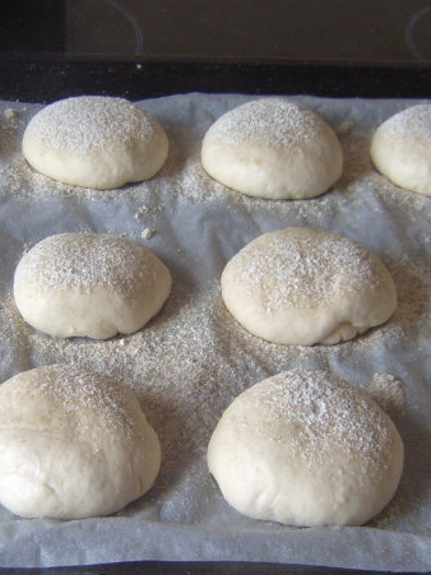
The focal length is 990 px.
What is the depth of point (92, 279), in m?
0.450
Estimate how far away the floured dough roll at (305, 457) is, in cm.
38.6
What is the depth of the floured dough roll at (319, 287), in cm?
44.9
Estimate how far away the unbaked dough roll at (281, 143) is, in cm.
50.7
